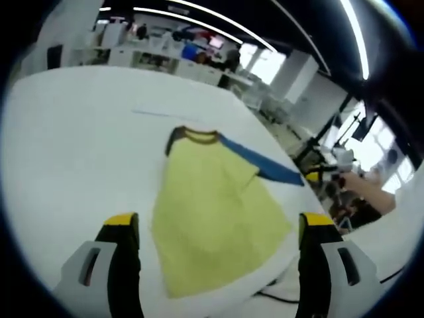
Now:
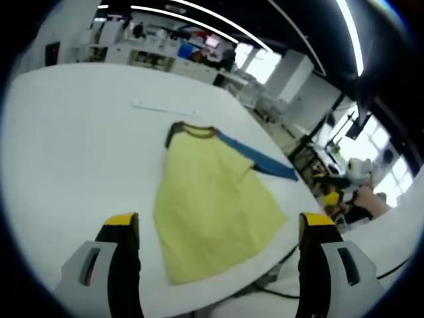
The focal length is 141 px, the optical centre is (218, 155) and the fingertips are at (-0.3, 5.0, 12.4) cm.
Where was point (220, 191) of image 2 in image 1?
[223, 201]
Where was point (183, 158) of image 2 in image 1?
[184, 165]
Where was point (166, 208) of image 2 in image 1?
[165, 219]
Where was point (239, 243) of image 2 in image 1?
[241, 255]
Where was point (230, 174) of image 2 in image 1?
[234, 182]
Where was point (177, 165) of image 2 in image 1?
[177, 172]
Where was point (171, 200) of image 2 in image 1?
[171, 210]
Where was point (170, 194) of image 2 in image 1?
[169, 204]
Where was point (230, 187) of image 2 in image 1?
[233, 195]
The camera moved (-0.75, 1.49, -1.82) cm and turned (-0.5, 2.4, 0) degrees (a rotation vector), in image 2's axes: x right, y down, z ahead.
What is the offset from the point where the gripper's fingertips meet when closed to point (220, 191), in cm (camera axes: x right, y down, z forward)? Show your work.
Same point in image 1: (223, 201)
Lens distortion: small
Without the rotation = (223, 201) rotated by (0.5, -2.4, 0) degrees = (217, 200)
Parallax in y = 200 - 191 = 9 px, too small to triangulate
Depth by eye ~ 32.6 cm
Right of the camera ~ 0.7 cm
Down from the camera ~ 8.6 cm
Offset = (right, down, depth) - fingertips = (0.7, 8.6, 32.6) - (-0.3, 5.0, 12.4) = (1.0, 3.6, 20.2) cm
If I closed now, would that point be between the fingertips? no
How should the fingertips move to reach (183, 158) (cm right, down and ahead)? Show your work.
Same point in image 1: (184, 165)
Lens distortion: small
Without the rotation = (184, 165) rotated by (0.5, -2.4, 0) degrees = (178, 164)
Parallax in y = 164 - 158 = 6 px, too small to triangulate
Depth by eye ~ 34.8 cm
Right of the camera ~ -8.8 cm
Down from the camera ~ 0.7 cm
Offset = (right, down, depth) - fingertips = (-8.8, 0.7, 34.8) - (-0.3, 5.0, 12.4) = (-8.5, -4.3, 22.4) cm
If I closed now, would that point be between the fingertips? no
